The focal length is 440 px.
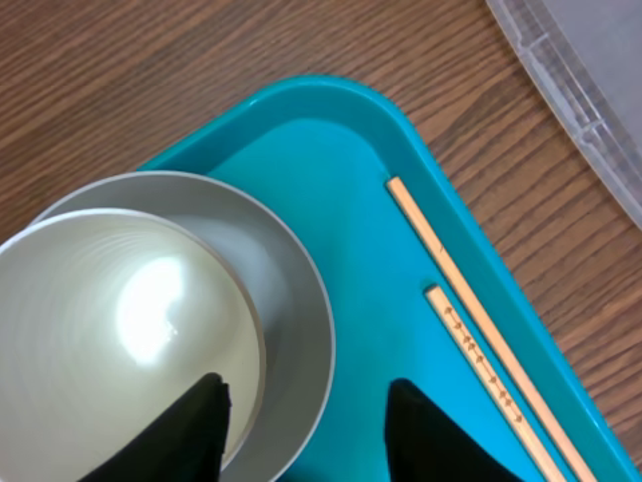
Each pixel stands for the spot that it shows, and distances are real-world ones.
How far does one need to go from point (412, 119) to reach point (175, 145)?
10.8 cm

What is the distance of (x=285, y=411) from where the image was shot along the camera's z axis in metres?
0.155

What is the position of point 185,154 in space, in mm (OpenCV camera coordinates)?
(-57, -36, 181)

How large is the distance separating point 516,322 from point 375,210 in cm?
8.0

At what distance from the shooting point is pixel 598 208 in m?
0.211

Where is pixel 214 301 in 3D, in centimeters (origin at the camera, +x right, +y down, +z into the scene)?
(-4.2, 2.4, 17.1)

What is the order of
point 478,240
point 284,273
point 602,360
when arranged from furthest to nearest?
point 602,360, point 478,240, point 284,273

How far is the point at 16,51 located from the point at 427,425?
22.9 centimetres

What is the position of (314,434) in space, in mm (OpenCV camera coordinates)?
(-3, 88, 197)

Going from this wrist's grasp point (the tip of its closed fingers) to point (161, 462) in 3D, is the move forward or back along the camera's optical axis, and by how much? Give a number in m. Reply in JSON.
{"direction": "back", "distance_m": 0.037}

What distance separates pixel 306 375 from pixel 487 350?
3.82 inches

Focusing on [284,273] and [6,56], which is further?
[6,56]

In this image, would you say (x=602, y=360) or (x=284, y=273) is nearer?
(x=284, y=273)

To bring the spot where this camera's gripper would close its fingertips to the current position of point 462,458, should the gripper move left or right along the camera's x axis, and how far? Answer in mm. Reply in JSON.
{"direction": "right", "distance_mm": 23}

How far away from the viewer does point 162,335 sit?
17.0 centimetres

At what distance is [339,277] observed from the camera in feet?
0.651

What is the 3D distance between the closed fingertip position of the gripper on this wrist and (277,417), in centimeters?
6.9

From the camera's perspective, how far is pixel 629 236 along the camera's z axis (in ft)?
0.695

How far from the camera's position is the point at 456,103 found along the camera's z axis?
0.206 meters

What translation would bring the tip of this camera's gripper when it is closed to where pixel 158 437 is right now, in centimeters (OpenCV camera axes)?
(-2.1, -0.4, -3.1)

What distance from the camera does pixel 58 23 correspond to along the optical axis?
0.193 metres

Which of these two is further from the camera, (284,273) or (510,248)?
(510,248)

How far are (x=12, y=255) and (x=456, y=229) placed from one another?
0.161 m

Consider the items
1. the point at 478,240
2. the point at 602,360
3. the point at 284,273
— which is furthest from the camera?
the point at 602,360

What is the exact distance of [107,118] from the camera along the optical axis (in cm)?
19.5

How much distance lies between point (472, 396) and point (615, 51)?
0.580 ft

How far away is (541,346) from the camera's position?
19.2 cm
